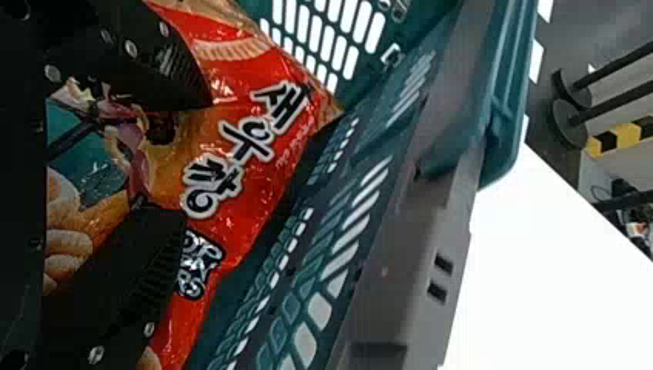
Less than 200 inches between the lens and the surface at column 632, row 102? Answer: yes
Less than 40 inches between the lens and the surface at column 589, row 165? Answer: no
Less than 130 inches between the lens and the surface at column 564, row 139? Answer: yes
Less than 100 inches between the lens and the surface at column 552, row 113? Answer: yes
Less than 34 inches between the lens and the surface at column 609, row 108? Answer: no
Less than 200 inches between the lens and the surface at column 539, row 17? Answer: yes
